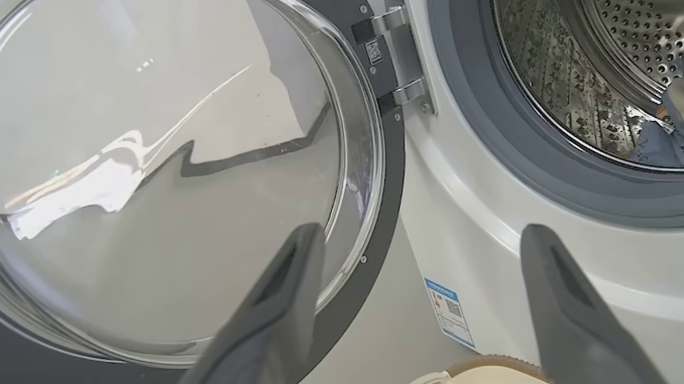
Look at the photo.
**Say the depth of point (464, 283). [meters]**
around 0.573 meters

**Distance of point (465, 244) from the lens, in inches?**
around 20.7 inches

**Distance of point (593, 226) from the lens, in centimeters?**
around 39.8 centimeters

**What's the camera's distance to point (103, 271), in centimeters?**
around 36.1 centimeters

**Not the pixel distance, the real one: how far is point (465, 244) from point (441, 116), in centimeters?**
around 14.6 centimeters

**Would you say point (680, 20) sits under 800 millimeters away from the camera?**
yes

